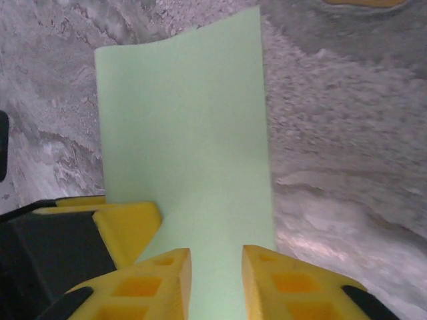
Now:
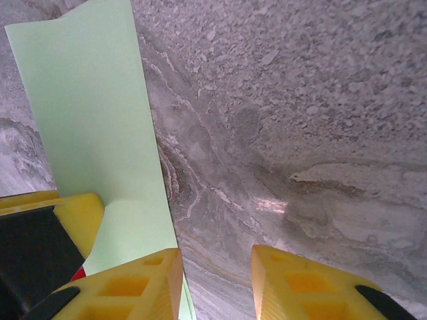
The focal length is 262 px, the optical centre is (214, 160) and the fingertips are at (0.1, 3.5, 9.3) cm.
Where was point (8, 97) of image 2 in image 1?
[61, 117]
